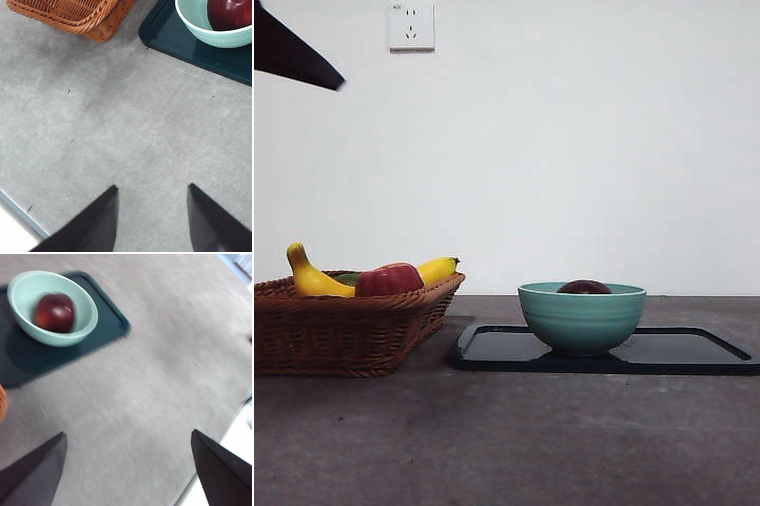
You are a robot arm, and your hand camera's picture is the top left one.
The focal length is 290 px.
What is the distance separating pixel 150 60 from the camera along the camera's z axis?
0.381m

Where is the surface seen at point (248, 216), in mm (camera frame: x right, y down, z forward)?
(112, 83, 263)

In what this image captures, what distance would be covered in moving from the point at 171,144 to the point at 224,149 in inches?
2.24

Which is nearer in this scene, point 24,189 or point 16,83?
point 24,189

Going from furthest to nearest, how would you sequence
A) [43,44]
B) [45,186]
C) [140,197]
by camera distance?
[43,44]
[45,186]
[140,197]

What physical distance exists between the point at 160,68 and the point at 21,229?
254 millimetres

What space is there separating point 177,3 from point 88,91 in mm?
160

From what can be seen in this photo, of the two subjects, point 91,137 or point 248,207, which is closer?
point 248,207

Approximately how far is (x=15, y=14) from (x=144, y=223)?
1.427 feet

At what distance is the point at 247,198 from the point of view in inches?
10.63

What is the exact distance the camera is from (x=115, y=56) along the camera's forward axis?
1.338ft

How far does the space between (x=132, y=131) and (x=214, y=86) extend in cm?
10.8

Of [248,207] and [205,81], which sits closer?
[248,207]

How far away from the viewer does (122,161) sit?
33.7 centimetres

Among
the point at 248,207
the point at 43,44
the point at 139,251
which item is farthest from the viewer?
the point at 43,44

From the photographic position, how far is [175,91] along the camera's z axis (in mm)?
347

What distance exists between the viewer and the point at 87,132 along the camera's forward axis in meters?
0.374

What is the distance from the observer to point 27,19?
52.1 centimetres

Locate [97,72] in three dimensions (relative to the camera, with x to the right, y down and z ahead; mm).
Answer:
(-39, -73, 409)

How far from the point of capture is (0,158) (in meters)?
0.414

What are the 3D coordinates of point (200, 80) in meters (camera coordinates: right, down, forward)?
(0.087, -0.053, 0.341)

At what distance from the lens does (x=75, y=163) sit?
0.362 meters

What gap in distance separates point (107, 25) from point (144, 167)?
200 millimetres
